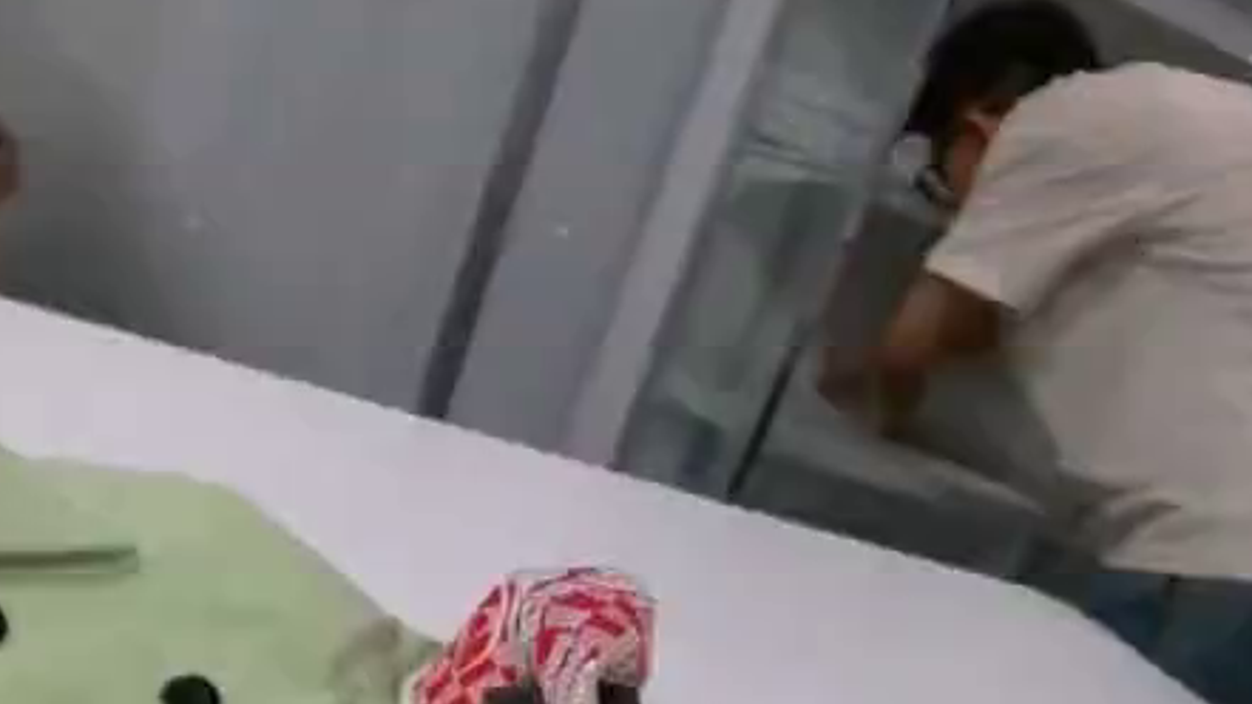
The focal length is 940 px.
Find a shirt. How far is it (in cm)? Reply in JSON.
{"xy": [1185, 220], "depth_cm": 82.3}
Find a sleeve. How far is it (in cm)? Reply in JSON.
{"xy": [1063, 200], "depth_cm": 90.8}
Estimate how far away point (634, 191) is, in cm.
179.4
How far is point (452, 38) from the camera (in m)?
1.660
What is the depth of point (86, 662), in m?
0.271
